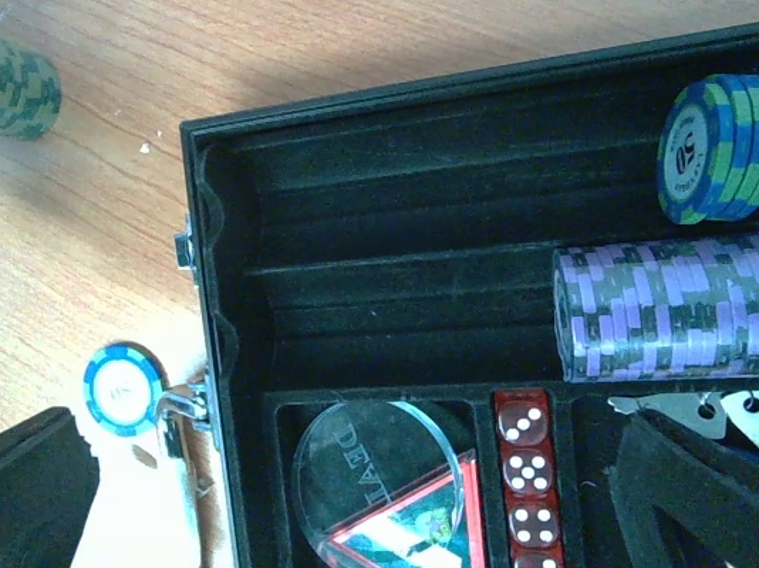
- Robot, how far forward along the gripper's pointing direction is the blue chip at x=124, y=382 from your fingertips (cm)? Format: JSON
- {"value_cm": 11.5}
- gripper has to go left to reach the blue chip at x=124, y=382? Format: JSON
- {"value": true}
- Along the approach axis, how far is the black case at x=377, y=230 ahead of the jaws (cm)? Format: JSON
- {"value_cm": 10.8}
